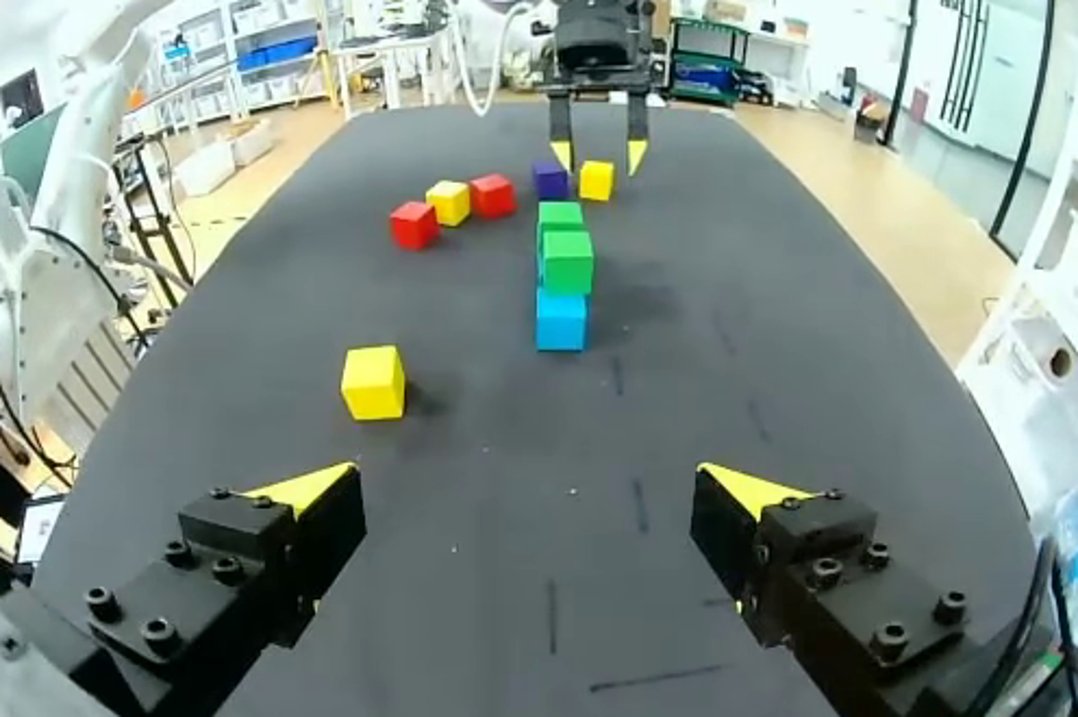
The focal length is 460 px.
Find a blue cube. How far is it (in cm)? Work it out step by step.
Position in the image: (561, 313)
Edge pixels: (562, 296), (562, 350)
Apparent size = 350 - 296 = 54 px
Real size: about 3.5 cm
Depth = focal length * real size / apparent size = 460 * 3.5 / 54 = 29.8 cm
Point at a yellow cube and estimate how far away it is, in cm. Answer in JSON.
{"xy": [372, 374], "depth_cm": 24.0}
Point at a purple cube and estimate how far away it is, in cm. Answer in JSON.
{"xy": [553, 179], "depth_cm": 44.7}
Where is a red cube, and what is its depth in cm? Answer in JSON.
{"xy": [411, 222], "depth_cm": 37.3}
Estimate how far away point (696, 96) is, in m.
3.615
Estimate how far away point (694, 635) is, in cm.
15.9
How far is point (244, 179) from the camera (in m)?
2.513
